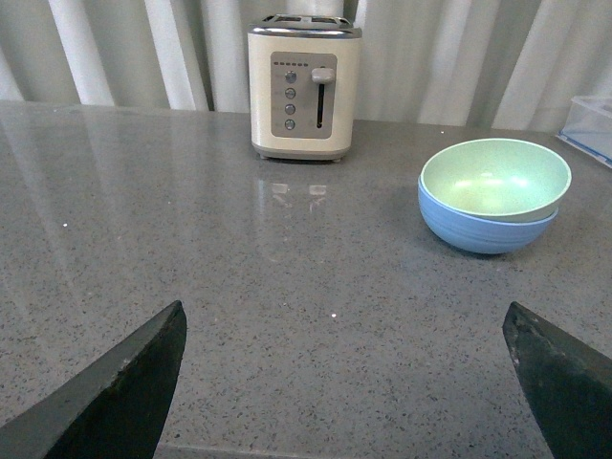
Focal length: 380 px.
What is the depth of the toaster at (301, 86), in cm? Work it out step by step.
Real span ~ 14.8 cm
Endpoints: (249, 85), (355, 89)
Span in the image = sqrt((355 - 249)**2 + (89 - 85)**2) = 106 px
Depth = focal length * real span / span in the image = 380 * 14.8 / 106 = 53.1 cm
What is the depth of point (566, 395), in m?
0.08
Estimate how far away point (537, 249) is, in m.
0.41
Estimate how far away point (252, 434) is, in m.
0.23
